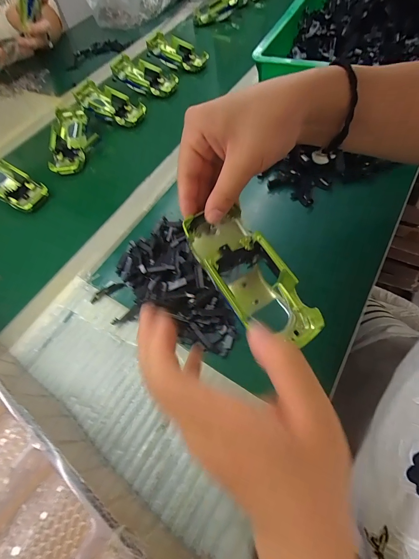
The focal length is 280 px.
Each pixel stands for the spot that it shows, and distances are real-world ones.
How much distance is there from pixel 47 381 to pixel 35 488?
9.0cm

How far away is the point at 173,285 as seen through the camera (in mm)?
322

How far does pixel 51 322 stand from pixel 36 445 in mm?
144

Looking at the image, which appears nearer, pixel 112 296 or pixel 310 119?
pixel 310 119

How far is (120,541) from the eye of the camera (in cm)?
18.0

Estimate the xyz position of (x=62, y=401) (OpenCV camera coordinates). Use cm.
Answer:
(-14.4, 11.9, 27.8)

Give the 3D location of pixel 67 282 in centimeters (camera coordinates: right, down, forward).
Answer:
(-17.7, 0.3, 35.3)

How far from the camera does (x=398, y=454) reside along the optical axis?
195 millimetres

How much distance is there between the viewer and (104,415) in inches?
10.46

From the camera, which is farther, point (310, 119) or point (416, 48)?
point (416, 48)

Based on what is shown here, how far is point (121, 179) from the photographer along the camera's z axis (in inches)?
20.99

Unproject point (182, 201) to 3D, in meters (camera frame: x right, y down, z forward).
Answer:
(-0.022, -0.064, 0.233)

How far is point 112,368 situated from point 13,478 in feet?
0.376

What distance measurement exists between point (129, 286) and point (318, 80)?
0.267m

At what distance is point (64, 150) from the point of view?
19.21 inches

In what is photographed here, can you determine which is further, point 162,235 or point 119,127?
point 119,127

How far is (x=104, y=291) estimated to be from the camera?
341 millimetres

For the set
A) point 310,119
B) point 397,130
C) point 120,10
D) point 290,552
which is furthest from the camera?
point 120,10

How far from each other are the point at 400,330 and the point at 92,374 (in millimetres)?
461

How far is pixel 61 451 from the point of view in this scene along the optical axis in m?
0.216

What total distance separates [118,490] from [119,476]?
1.7cm

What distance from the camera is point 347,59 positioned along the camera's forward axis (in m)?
0.493

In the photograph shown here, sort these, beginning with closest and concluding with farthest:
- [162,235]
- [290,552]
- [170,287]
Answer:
[290,552]
[170,287]
[162,235]
